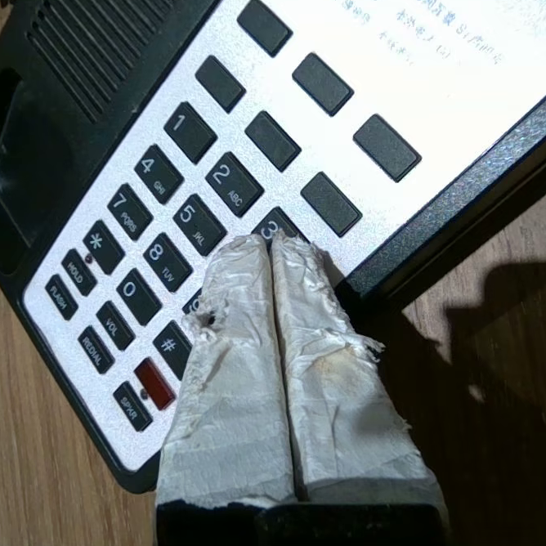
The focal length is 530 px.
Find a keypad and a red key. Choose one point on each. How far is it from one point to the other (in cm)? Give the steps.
Keypad: pixel (167, 262), depth ≈ 14.9 cm
Red key: pixel (156, 387), depth ≈ 15.4 cm
Difference in the image plane ≈ 3.6 cm
Depth difference = 15.4 − 14.9 = 0.5 cm
Total distance = √(difference in the image plane² + depth difference²) = √(3.6² + 0.5²) = 3.6 cm
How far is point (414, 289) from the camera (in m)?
0.156
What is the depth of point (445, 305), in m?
0.153
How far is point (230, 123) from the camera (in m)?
0.137
